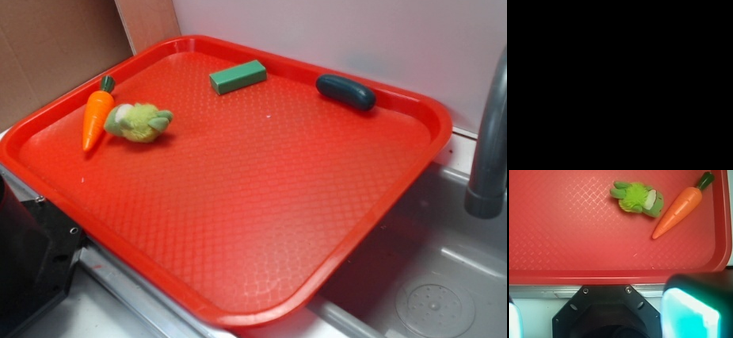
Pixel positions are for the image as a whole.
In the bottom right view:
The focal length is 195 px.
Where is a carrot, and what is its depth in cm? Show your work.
Pixel: (679, 211)
Endpoints: (651, 237), (713, 175)
Apparent span = sqrt((713 - 651)**2 + (237 - 175)**2) = 88 px
True span ~ 12.9 cm
Depth = focal length * true span / apparent span = 195 * 12.9 / 88 = 28.6 cm
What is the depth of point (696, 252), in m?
0.288
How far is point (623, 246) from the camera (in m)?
0.286
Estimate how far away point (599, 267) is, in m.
0.284
